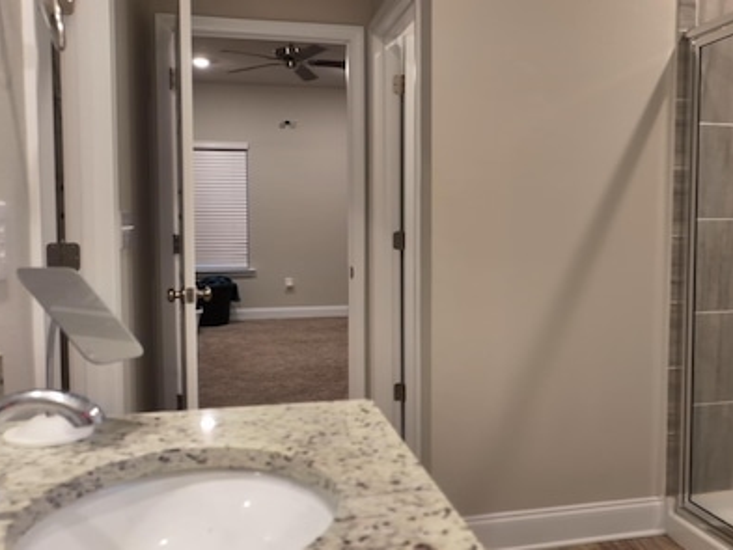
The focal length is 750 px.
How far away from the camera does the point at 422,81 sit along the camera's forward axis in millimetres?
2549

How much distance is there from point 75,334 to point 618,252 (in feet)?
6.59

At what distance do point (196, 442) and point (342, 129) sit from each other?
276 inches

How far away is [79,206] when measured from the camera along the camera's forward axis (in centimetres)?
173

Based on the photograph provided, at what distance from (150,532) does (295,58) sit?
16.6ft

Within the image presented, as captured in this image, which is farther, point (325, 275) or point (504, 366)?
point (325, 275)

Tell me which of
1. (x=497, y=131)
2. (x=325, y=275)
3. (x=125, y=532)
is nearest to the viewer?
(x=125, y=532)

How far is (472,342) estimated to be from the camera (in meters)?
2.61

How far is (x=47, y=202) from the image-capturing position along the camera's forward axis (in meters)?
1.60

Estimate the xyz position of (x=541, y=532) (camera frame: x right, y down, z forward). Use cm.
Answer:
(64, 94, 268)

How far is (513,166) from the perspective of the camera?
258cm

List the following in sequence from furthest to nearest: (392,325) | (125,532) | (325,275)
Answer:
(325,275) > (392,325) > (125,532)

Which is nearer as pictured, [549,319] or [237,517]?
[237,517]

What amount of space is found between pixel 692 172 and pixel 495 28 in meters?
0.89

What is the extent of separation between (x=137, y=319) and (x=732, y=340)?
7.22 feet

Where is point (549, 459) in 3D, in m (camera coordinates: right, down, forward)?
(0.67, 0.67, 2.68)

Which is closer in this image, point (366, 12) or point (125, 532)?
point (125, 532)

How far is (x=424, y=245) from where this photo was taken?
258 cm

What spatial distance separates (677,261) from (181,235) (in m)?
1.77

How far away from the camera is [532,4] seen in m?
2.55

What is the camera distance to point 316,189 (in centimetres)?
801

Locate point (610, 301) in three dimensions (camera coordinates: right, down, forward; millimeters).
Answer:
(893, 95, 2674)

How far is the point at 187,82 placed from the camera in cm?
239
